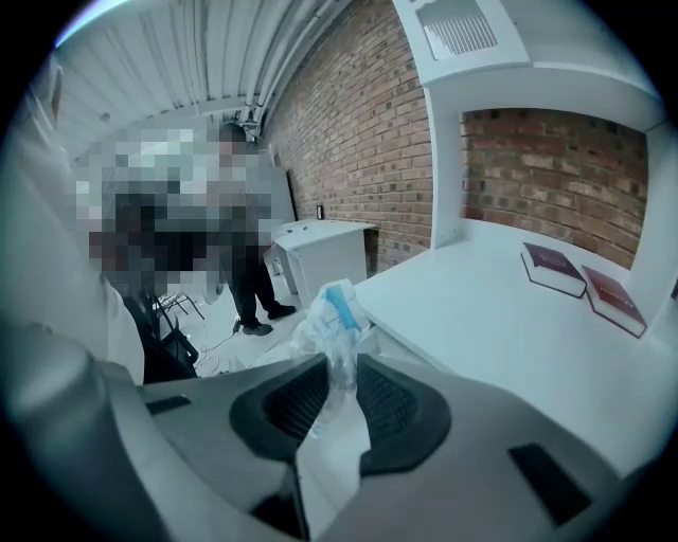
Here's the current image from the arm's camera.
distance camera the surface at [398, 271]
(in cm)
Around 38.6 centimetres.
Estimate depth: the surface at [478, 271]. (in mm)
Around 336 millimetres.
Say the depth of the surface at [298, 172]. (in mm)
Around 1824 millimetres.
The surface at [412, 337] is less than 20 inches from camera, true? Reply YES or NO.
YES.
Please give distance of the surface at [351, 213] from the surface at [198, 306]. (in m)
Around 2.434 metres.
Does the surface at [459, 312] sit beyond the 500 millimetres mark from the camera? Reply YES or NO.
NO.
